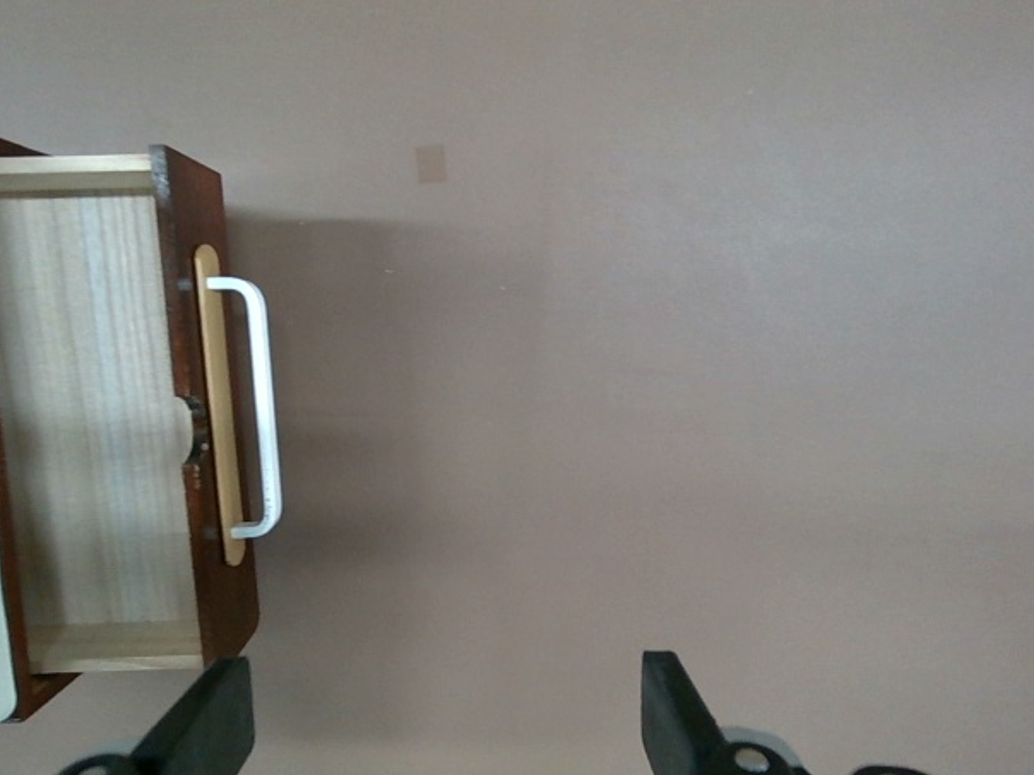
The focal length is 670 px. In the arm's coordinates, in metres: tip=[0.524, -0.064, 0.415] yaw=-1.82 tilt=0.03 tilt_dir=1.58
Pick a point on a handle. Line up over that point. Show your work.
Handle: pixel (221, 283)
Going straight down, the gripper lands at: (487, 397)
Error right in the image ≈ -0.157 m
Error up in the image ≈ 0.093 m
Image right, in the arm's axes = (cos(yaw), sin(yaw)) = (cos(-1.82), sin(-1.82)) = (-0.247, -0.969)
Image up, in the arm's axes = (-sin(yaw), cos(yaw)) = (0.969, -0.247)
Move = error right × image right + error up × image up = -0.157 × (-0.247, -0.969) + 0.093 × (0.969, -0.247) = (0.129, 0.129) m
New position = tip + move = (0.524, -0.064) + (0.129, 0.129) = (0.653, 0.065) m
Length of the move = √(0.129² + 0.129²) = 0.182 m
Lined up before the move (within 0.02 m)? 0.182 ≥ 0.02, so no
